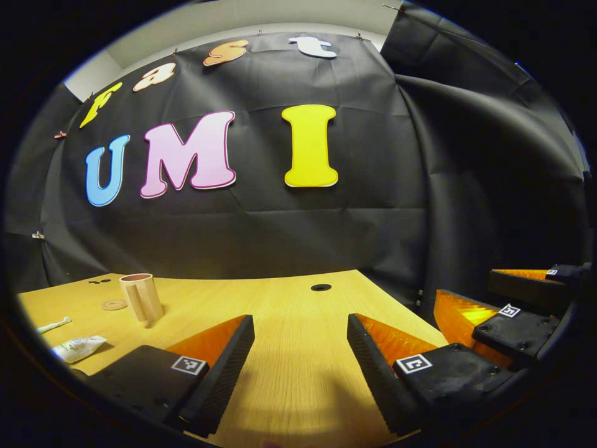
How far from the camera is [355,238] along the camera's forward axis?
62.1cm

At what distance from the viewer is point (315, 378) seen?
0.549 ft

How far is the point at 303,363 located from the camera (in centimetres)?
20.0

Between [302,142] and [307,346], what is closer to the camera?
[307,346]

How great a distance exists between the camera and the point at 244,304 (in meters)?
0.42

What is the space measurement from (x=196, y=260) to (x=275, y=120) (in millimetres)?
594

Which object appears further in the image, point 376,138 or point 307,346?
point 376,138

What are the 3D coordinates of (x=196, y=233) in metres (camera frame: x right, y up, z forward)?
(-0.337, -0.035, 0.598)

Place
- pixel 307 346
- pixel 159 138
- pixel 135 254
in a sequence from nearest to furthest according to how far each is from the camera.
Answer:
pixel 307 346 < pixel 159 138 < pixel 135 254

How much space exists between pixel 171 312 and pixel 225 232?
33.2cm

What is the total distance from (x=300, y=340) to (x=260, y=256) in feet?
1.28

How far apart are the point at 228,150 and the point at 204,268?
456mm

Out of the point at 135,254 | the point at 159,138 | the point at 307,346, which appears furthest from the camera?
the point at 135,254

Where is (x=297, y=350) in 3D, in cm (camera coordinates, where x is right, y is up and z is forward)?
(-0.2, -20.8, 23.6)

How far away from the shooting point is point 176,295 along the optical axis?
1.508 feet

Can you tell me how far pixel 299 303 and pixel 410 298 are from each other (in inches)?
18.40

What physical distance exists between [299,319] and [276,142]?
0.56m

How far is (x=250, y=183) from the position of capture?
589 mm

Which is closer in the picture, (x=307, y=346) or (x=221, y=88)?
(x=307, y=346)

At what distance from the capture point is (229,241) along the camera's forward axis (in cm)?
61.0

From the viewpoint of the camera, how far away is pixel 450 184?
1.694ft

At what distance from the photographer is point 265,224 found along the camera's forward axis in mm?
608

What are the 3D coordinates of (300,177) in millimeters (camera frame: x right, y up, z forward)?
(7, 162, 589)
